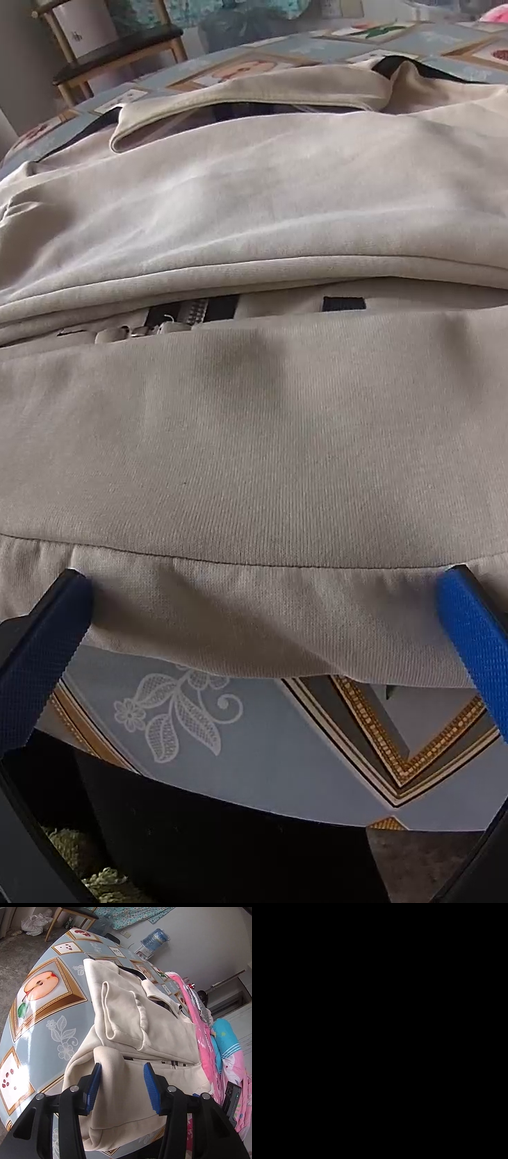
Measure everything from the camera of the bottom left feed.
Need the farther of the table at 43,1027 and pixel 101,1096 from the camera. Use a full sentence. Comparing the table at 43,1027 with pixel 101,1096, the object at greater depth is the table at 43,1027.
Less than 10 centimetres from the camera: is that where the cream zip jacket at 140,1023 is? No
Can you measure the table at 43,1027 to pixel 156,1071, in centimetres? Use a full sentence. Between the table at 43,1027 and pixel 156,1071, the distance is 19.5 centimetres.
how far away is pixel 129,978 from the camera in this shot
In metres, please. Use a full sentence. Seen from the camera, pixel 129,978 lies at a depth of 0.290 metres.
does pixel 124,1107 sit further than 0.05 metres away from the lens Yes
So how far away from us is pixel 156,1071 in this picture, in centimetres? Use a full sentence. The range from the camera to pixel 156,1071 is 20.6 centimetres.
